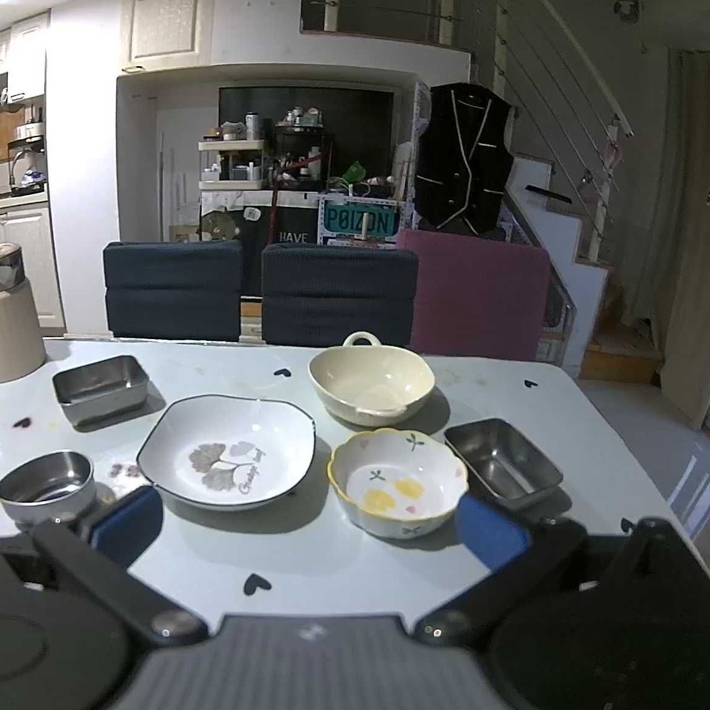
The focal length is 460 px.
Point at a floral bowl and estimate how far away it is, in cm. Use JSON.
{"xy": [213, 451], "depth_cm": 54.9}
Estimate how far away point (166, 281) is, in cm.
111.9
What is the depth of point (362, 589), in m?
0.386
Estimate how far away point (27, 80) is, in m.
1.670
